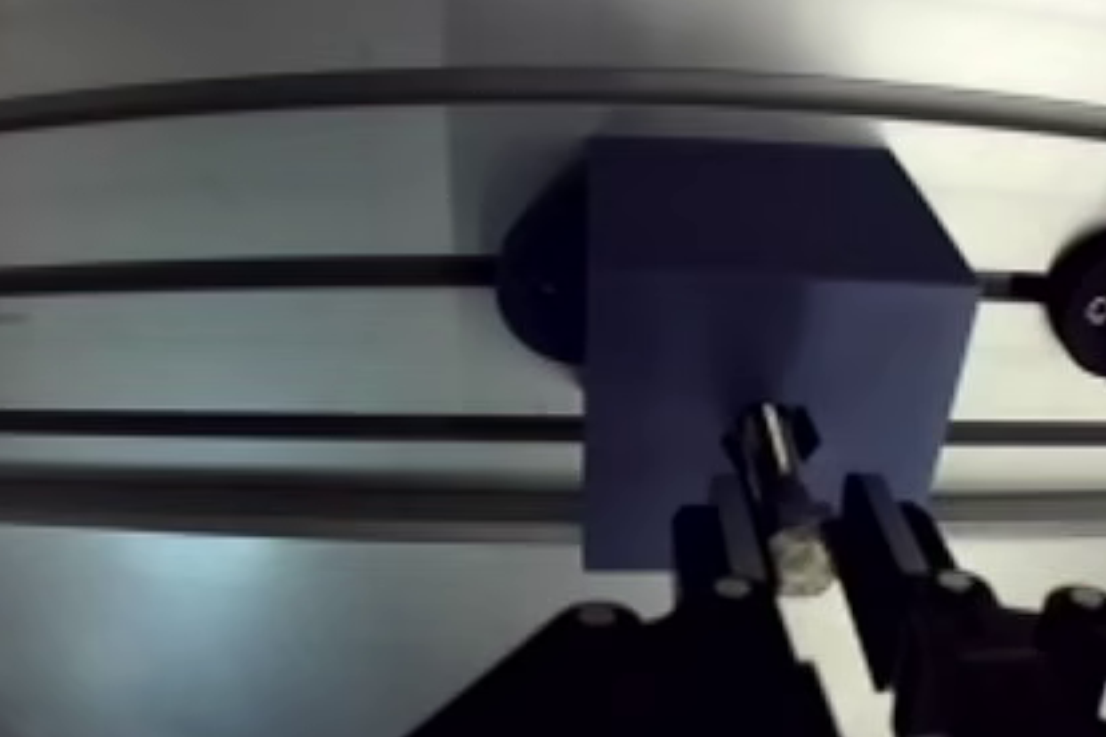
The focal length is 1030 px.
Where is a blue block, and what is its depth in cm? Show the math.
Location: (781, 284)
Edge pixels: (586, 355), (963, 355)
Size in pixels = 963 − 586 = 377 px
Physical size ≈ 7.4 cm
Distance from the camera = focal length × physical size / size in pixels = 1030 × 7.4 / 377 = 20.2 cm
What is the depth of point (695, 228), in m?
0.199
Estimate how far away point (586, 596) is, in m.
0.316
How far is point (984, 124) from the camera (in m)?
0.240
